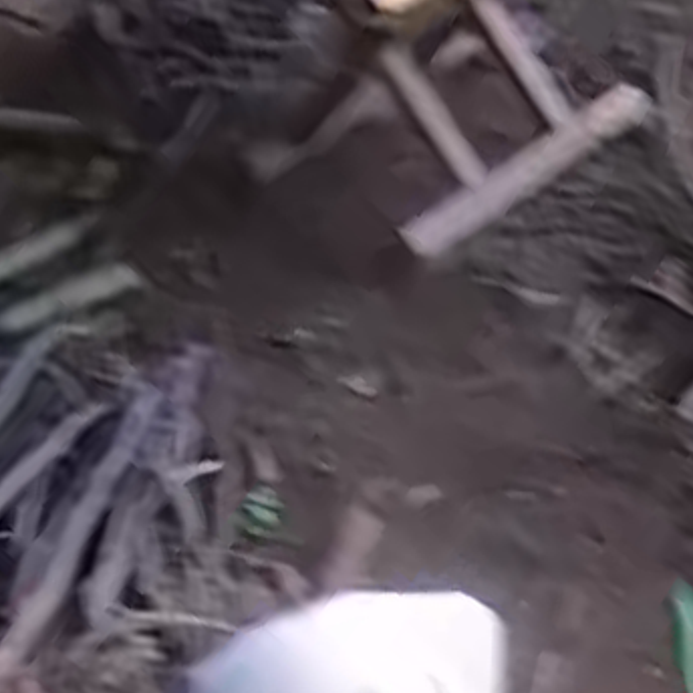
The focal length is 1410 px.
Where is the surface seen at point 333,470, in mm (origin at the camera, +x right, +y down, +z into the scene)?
(-11, 110, 1254)

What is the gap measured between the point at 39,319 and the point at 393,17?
0.505m

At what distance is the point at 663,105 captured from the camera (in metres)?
1.502

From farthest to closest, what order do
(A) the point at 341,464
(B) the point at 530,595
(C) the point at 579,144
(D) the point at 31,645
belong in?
(C) the point at 579,144
(A) the point at 341,464
(B) the point at 530,595
(D) the point at 31,645

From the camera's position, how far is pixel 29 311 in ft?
4.890

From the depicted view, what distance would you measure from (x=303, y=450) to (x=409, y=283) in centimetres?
20.0

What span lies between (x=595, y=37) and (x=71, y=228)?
0.635 m

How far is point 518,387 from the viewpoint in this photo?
48.75 inches

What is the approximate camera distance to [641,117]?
1466 millimetres

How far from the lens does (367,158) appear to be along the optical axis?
1512 millimetres

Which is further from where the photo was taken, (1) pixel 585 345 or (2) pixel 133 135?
(2) pixel 133 135

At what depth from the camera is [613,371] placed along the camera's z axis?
3.997 ft

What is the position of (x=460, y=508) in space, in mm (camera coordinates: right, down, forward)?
(98, 139, 1204)

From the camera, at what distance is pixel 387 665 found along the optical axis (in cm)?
56.4

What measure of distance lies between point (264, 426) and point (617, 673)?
0.414 metres

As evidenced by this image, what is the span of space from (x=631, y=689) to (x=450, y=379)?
354mm

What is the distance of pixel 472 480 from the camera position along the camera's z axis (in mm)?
1211

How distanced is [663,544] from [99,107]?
949 millimetres

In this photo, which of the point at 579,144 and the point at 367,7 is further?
the point at 579,144

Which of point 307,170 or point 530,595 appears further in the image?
point 307,170

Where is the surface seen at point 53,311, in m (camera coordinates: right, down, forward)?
(-0.300, -0.036, 1.491)

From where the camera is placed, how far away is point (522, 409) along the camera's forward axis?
1.227m

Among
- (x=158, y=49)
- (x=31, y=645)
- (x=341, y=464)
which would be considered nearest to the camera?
(x=31, y=645)
